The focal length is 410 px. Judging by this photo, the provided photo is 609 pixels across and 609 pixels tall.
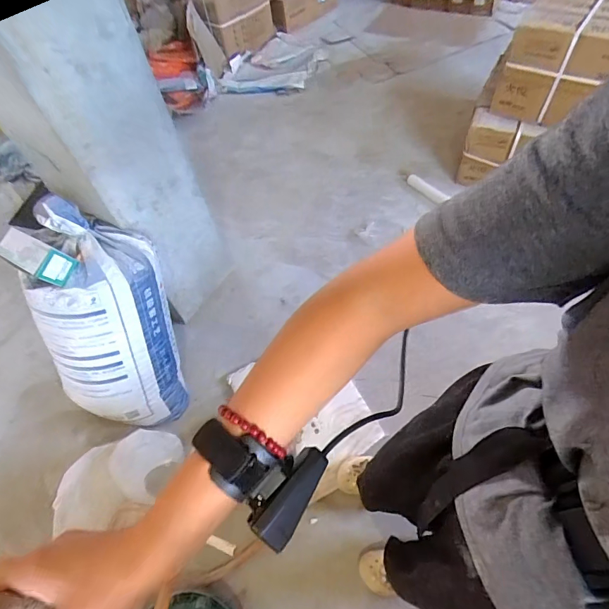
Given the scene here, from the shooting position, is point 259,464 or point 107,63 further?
point 107,63

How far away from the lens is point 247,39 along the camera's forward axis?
8.110ft

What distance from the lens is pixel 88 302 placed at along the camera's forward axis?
0.999 metres

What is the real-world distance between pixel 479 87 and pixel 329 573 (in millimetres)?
2538

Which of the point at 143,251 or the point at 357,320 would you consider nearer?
the point at 357,320

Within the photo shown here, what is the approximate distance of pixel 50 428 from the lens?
1.416 meters

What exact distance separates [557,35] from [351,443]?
4.668 ft

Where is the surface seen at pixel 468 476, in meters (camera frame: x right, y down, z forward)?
(0.149, 0.156, 0.369)

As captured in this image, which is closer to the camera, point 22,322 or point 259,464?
point 259,464

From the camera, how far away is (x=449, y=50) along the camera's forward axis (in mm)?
2317

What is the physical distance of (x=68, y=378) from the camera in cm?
115.7

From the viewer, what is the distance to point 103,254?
1037 mm

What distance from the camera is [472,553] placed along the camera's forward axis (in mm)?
359

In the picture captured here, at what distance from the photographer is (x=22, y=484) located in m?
1.390

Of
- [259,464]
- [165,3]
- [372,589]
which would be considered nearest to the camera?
[259,464]

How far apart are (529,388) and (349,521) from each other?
3.208 feet

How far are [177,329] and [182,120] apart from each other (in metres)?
1.272

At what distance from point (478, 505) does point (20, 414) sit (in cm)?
160.4

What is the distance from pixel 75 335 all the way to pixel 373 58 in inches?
78.68

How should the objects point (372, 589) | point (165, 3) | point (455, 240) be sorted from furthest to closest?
1. point (165, 3)
2. point (372, 589)
3. point (455, 240)

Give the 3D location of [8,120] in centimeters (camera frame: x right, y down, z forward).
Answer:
(-67.9, -42.1, 93.2)

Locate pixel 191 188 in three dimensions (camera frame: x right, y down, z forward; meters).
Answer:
(-0.356, -0.365, 1.277)

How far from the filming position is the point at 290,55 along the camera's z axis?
240.8 cm
